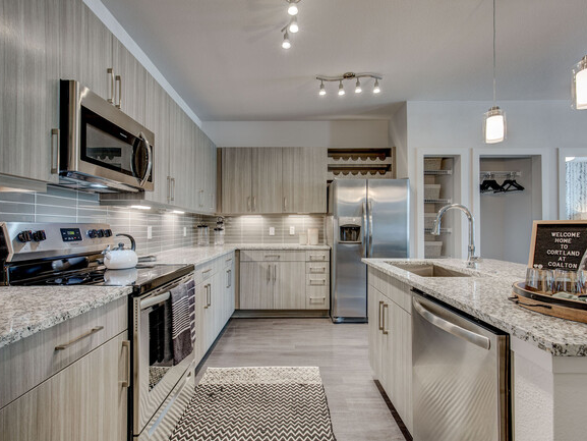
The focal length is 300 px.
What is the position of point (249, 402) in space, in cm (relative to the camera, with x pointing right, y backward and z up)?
(-29, -197, -121)

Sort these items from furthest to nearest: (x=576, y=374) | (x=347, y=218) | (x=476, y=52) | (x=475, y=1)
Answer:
(x=347, y=218) → (x=476, y=52) → (x=475, y=1) → (x=576, y=374)

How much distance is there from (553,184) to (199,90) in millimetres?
4303

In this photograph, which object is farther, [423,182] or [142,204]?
[423,182]

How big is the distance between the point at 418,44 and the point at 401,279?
2.03 metres

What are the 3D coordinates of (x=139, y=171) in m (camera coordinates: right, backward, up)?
(-1.02, -1.94, 0.32)

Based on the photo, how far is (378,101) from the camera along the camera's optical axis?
3.64 m

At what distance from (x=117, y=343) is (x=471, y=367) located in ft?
4.34

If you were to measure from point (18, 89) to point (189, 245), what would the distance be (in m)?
2.80

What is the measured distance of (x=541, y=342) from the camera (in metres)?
0.70

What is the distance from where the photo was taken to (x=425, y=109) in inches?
146

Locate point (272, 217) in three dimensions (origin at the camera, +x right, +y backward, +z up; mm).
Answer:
(-320, -4333, 45)

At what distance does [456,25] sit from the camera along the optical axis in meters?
2.26

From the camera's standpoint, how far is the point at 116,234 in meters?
2.14

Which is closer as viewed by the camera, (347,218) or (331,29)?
(331,29)

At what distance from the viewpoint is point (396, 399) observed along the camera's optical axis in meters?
1.74

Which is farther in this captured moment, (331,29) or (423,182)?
(423,182)

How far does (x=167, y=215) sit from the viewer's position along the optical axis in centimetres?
319

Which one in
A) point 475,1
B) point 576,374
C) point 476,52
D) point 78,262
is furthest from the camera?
point 476,52

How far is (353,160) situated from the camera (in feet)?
13.9

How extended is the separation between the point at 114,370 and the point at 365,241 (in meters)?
2.92

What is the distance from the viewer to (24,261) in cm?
136

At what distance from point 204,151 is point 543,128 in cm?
411
